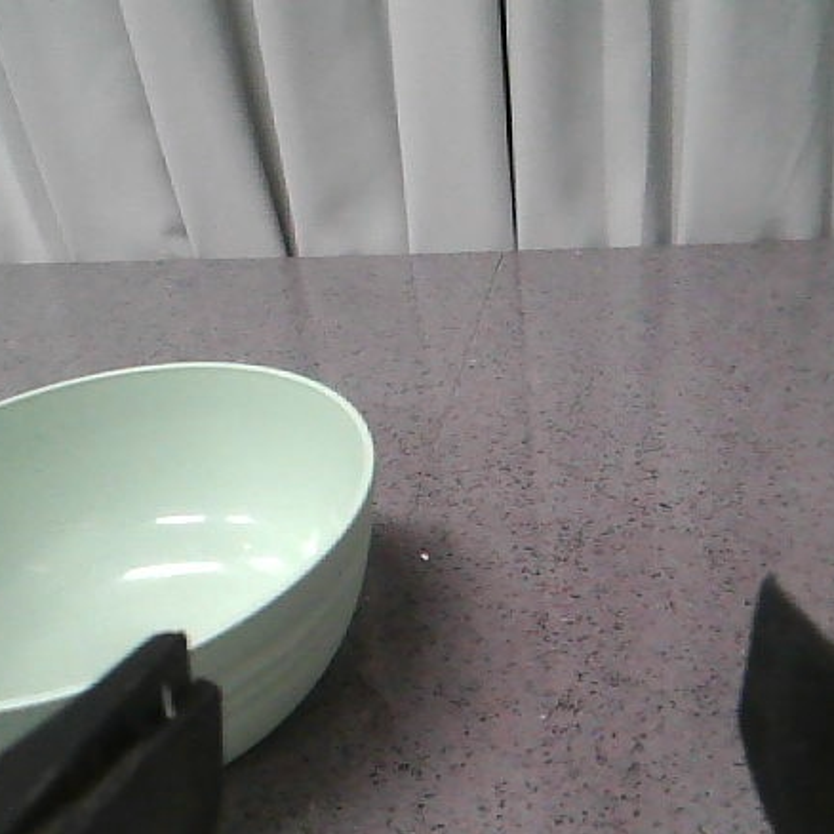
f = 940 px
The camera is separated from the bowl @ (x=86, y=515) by 41 cm.
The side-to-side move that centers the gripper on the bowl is 16 cm left.
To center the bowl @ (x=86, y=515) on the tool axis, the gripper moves 16 cm left and 11 cm down.
